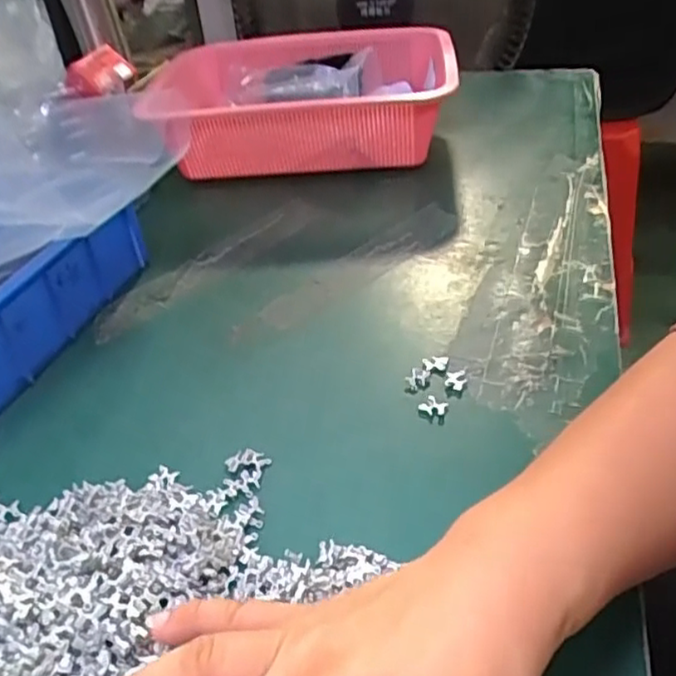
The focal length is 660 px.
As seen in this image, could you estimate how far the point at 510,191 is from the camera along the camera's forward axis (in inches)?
22.92

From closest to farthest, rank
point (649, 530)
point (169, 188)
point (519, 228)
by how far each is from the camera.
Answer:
point (649, 530)
point (519, 228)
point (169, 188)

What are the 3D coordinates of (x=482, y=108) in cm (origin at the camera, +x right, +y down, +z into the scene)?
(15.0, -23.8, 68.6)

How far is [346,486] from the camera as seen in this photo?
347mm

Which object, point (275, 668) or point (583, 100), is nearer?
point (275, 668)

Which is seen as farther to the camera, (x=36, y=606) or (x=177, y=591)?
(x=177, y=591)

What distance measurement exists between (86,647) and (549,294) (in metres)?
0.352

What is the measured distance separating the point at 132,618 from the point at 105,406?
180 mm

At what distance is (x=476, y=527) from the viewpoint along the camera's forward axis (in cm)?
24.2

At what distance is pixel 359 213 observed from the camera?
584 mm

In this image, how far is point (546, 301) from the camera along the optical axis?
45.4 cm

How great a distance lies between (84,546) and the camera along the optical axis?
294mm

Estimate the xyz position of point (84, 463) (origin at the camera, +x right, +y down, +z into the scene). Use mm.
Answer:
(-146, 72, 380)

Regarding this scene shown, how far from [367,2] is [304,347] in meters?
0.502

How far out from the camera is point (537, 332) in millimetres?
431

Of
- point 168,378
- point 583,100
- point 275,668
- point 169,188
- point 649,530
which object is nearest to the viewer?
point 275,668

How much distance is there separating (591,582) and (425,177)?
44.0 centimetres

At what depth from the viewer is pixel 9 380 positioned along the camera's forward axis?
1.386ft

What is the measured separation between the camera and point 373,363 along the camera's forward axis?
42.4cm

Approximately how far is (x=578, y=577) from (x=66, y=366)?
0.358m

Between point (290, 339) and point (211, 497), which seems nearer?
point (211, 497)

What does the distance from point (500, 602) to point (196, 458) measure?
0.206 meters

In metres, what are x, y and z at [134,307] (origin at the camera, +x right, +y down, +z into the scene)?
(-0.153, -0.023, 0.497)
